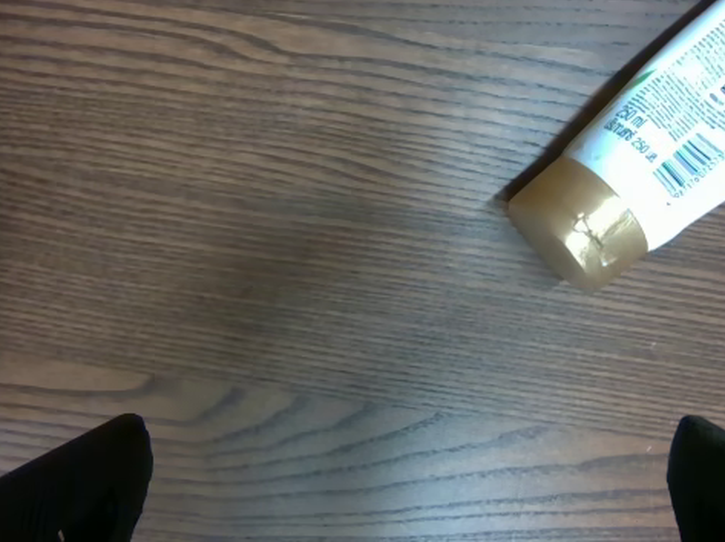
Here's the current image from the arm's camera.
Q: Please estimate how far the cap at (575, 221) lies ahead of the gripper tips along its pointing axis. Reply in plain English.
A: The forward distance from the fingertips along the gripper's axis to the cap at (575, 221) is 8.8cm.
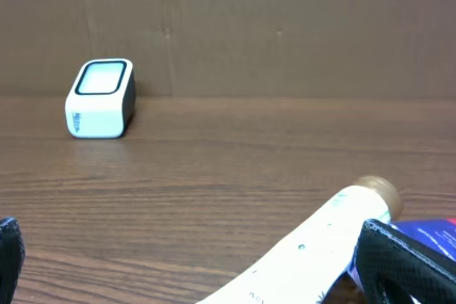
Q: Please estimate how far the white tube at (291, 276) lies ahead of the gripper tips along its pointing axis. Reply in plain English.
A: The forward distance from the fingertips along the gripper's axis to the white tube at (291, 276) is 10.3cm.
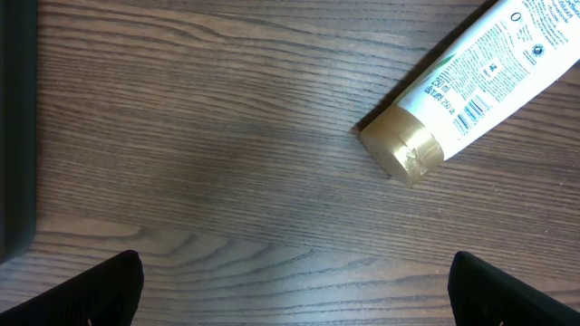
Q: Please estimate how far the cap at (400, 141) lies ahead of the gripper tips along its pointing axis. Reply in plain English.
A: The forward distance from the fingertips along the gripper's axis to the cap at (400, 141) is 9.0cm.
